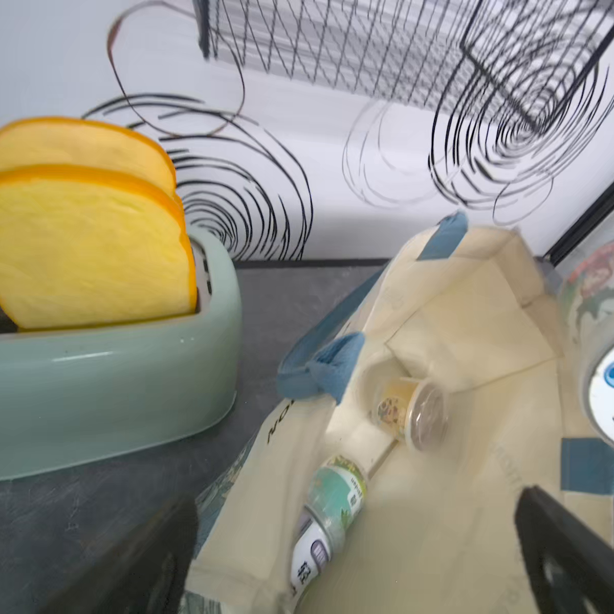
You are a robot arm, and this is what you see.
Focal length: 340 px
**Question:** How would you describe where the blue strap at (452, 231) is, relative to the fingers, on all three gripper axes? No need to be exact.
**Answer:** About 6 cm right, 3 cm up and 16 cm forward.

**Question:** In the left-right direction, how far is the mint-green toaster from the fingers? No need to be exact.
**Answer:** My estimate is 21 cm left.

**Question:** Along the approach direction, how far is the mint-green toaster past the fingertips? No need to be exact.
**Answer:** Around 10 cm forward.

